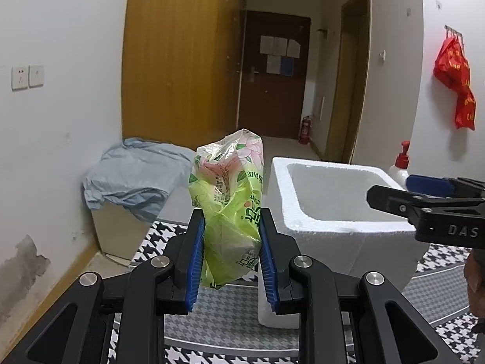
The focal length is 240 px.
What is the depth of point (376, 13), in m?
1.570
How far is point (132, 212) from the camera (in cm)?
105.8
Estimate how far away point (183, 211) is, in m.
0.484
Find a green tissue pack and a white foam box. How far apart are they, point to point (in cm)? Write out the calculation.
Green tissue pack: pixel (228, 194), depth ~ 11.3 cm
White foam box: pixel (330, 225), depth ~ 18.6 cm
Difference across the image ~ 9.5 cm
Depth difference = 18.6 - 11.3 = 7.3 cm
Distance = sqrt(difference across the image**2 + depth difference**2) = sqrt(9.5**2 + 7.3**2) = 12.0 cm
